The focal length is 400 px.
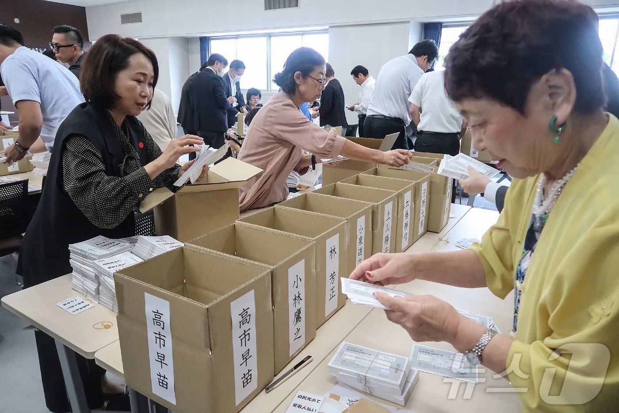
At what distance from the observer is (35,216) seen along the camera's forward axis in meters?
1.47

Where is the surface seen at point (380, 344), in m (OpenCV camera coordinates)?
(0.19, 0.38, 1.10)

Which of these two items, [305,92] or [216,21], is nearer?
[305,92]

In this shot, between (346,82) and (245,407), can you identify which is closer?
(245,407)

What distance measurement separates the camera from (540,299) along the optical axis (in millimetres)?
693

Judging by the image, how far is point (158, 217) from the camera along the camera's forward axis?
1606 millimetres

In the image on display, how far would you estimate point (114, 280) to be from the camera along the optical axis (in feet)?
2.73

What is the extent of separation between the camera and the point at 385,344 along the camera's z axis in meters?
1.10

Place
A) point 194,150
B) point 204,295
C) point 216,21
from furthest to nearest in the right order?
point 216,21 > point 194,150 > point 204,295

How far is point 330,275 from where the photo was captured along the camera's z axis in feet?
3.89

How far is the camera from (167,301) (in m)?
0.77

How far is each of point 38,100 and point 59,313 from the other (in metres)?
1.90

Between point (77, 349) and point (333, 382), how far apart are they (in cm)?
70

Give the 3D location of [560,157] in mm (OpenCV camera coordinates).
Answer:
(441, -85, 707)

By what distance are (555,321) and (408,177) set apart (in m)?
1.35

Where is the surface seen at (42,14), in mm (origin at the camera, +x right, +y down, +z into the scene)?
(-6503, -4677, 9805)

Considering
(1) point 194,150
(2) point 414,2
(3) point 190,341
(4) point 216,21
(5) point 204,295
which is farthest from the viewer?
(4) point 216,21

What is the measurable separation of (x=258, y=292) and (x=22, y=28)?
11784 millimetres

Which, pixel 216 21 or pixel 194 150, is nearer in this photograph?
pixel 194 150

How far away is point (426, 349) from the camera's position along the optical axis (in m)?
1.07

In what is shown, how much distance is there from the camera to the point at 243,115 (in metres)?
5.57

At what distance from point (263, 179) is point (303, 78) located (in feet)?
1.91

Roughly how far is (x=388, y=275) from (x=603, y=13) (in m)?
7.03
